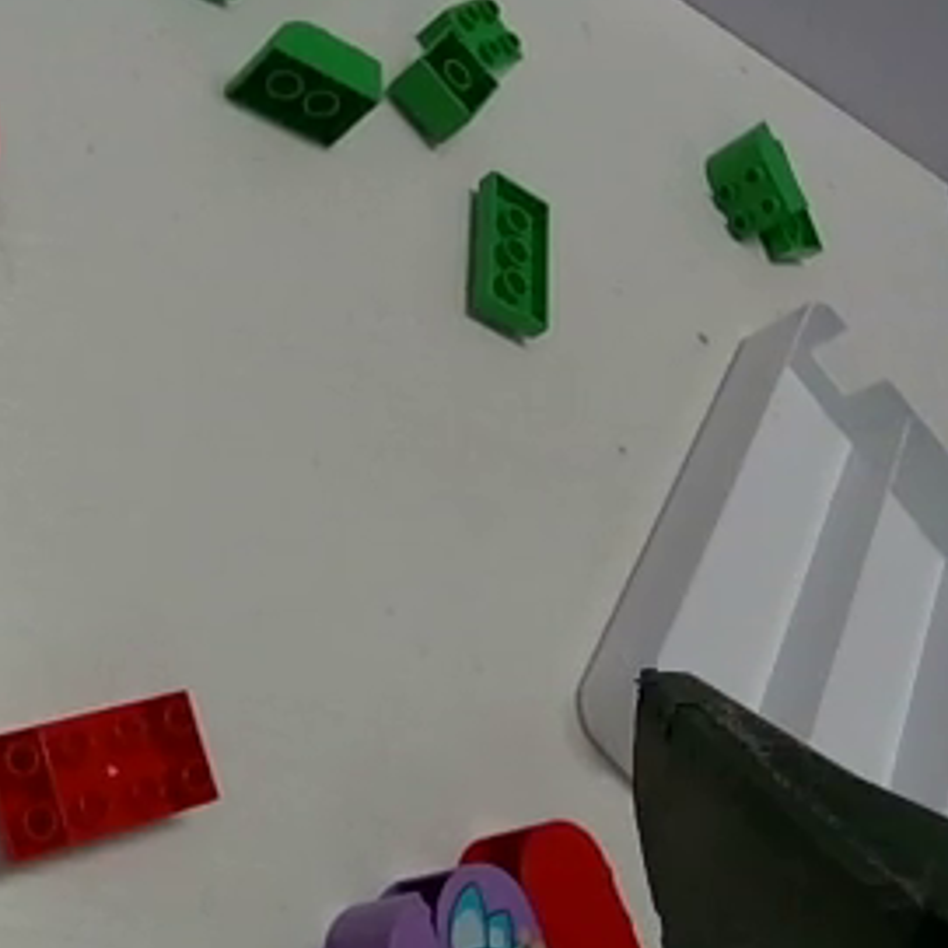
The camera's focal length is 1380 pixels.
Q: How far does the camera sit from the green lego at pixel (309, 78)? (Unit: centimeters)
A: The camera sees the green lego at pixel (309, 78) at a depth of 48.3 centimeters.
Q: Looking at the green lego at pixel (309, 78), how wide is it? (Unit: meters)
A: The green lego at pixel (309, 78) is approximately 0.046 meters in width.
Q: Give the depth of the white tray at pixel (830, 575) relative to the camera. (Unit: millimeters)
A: The z-distance from the camera to the white tray at pixel (830, 575) is 601 millimeters.
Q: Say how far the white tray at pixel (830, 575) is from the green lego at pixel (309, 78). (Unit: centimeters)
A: The 3D distance between the white tray at pixel (830, 575) and the green lego at pixel (309, 78) comes to 31.3 centimeters.
